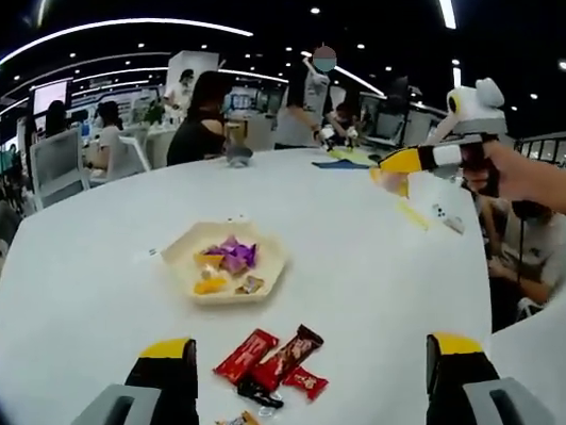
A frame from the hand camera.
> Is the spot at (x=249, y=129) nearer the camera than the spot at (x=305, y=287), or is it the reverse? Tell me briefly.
It looks like the spot at (x=305, y=287) is nearer.
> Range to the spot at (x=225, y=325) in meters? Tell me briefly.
The depth is 0.263 metres.
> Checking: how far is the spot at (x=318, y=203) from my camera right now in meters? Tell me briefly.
About 0.653 metres.
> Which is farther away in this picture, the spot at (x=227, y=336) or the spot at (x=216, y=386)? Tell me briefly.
The farther one is the spot at (x=227, y=336).
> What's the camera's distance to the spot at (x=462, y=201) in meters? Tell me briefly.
It's about 0.962 metres away.
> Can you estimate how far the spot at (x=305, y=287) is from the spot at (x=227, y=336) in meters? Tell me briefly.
My estimate is 0.149 metres.
